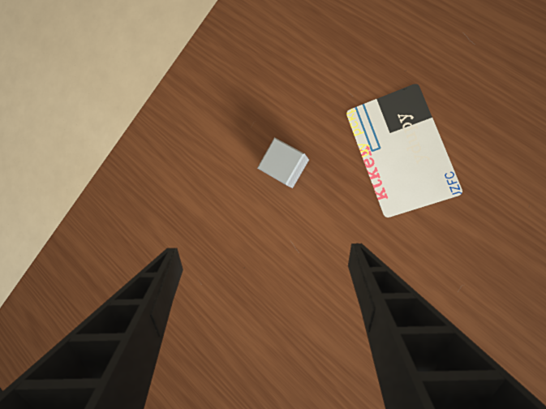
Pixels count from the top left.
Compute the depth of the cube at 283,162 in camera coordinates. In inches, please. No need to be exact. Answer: 8
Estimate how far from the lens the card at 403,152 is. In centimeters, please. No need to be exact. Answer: 21
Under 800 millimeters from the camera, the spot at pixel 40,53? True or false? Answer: false
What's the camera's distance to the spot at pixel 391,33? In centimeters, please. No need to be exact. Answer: 22
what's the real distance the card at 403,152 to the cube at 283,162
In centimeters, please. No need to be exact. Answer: 9
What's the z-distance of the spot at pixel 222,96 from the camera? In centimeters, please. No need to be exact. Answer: 25
